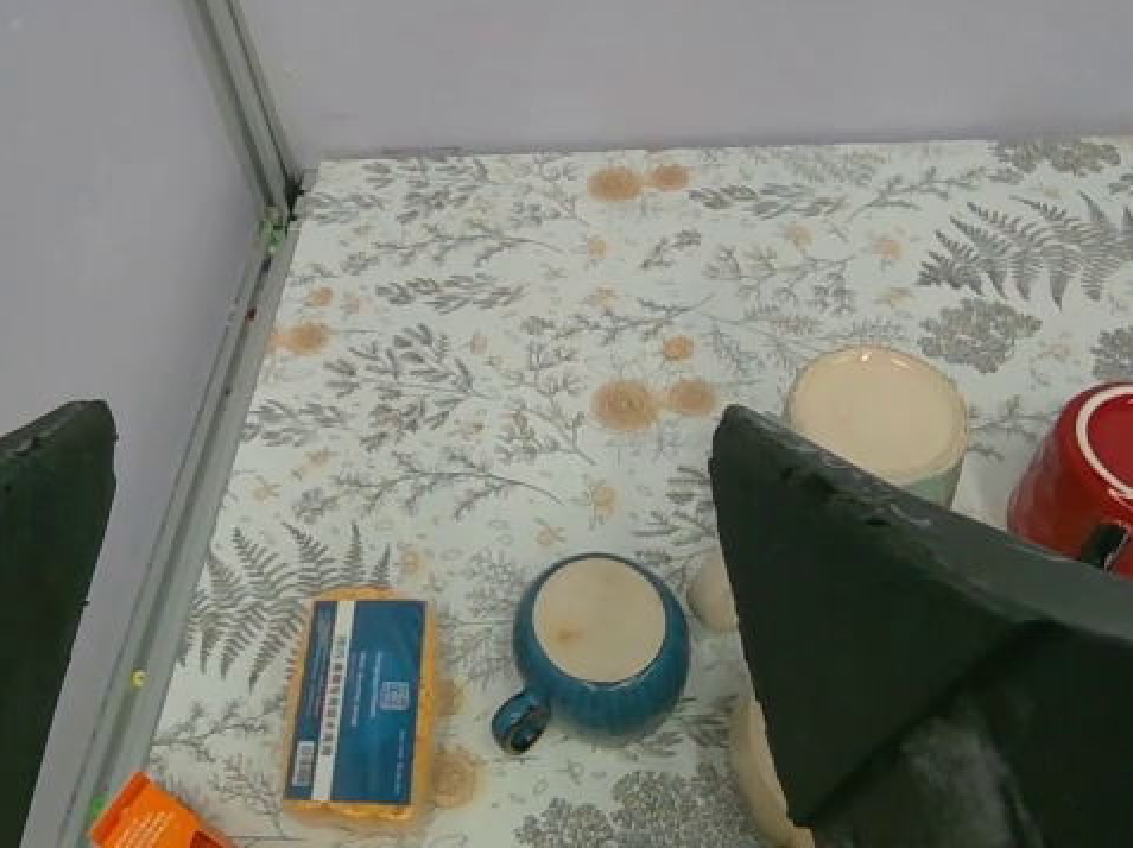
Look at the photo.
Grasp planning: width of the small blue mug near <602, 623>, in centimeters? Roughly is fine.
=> roughly 8 cm
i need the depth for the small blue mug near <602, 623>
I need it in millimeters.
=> roughly 476 mm
